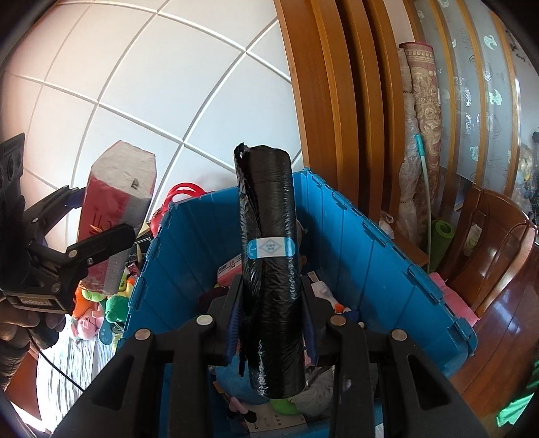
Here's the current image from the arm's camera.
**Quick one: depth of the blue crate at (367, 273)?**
The camera sees the blue crate at (367, 273) at a depth of 32.0cm.

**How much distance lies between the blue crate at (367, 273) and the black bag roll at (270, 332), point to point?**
The real-world distance between the blue crate at (367, 273) and the black bag roll at (270, 332) is approximately 28.3cm.

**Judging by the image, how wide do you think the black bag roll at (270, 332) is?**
The black bag roll at (270, 332) is roughly 2.9cm across.

